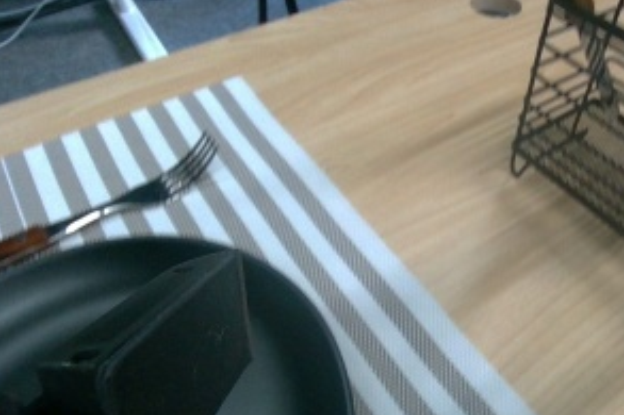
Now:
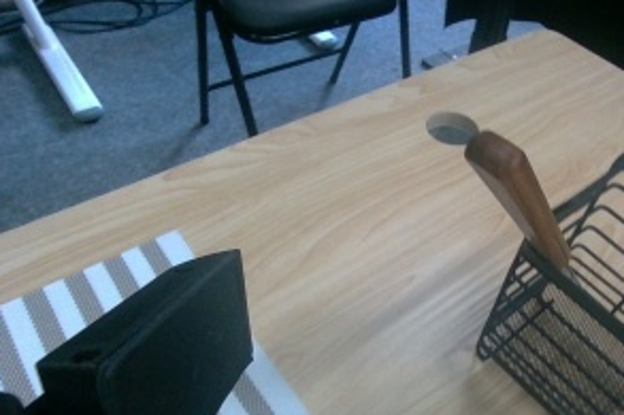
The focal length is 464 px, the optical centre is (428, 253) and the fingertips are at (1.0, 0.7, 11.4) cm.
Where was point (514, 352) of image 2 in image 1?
[555, 164]
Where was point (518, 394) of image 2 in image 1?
[551, 202]
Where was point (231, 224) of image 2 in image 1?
[289, 72]
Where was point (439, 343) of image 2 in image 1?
[476, 163]
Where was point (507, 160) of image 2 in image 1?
out of view
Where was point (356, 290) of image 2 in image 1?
[400, 122]
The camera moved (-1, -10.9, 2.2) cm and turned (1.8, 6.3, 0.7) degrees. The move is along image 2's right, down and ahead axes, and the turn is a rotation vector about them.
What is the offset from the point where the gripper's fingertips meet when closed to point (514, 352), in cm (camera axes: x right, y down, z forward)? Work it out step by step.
In image 1: (555, 164)
Lens distortion: small
Without the rotation = (555, 164) rotated by (-1.8, -6.3, -0.7) degrees = (500, 180)
Parallax in y = 180 - 352 = -172 px
Pixels from centre = 180 - 253 = -73 px
Depth = (focal length × move down - pixels from centre × move ahead) / parallax = (464 × (-10.9) - (-73) × 2.2) / (-172) = (-5057.6 - (-160.6)) / (-172) = -4897 / (-172) = 28.5 cm
Right of the camera = (x - centre x) × depth / focal length = (514 - 428) × 28.5 / 464 = 5.3 cm
Down from the camera = (y - centre y) × depth / focal length = (352 - 253) × 28.5 / 464 = 6.1 cm
From the fingertips = (right, down, depth) - fingertips = (5.3, 6.1, 28.5) - (1.0, 0.7, 11.4) = (4.3, 5.4, 17.1) cm
Between the fingers? no
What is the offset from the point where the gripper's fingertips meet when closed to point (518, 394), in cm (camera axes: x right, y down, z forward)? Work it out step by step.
In image 1: (551, 202)
Lens distortion: small
Without the rotation = (551, 202) rotated by (-1.8, -6.3, -0.7) degrees = (497, 217)
Parallax in y = 217 - 394 = -177 px
Pixels from centre = 217 - 253 = -36 px
Depth = (focal length × move down - pixels from centre × move ahead) / parallax = (464 × (-10.9) - (-36) × 2.2) / (-177) = (-5057.6 - (-79.2)) / (-177) = -4978.4 / (-177) = 28.1 cm
Right of the camera = (x - centre x) × depth / focal length = (518 - 428) × 28.1 / 464 = 5.5 cm
Down from the camera = (y - centre y) × depth / focal length = (394 - 253) × 28.1 / 464 = 8.5 cm
From the fingertips = (right, down, depth) - fingertips = (5.5, 8.5, 28.1) - (1.0, 0.7, 11.4) = (4.5, 7.8, 16.7) cm
Between the fingers? no
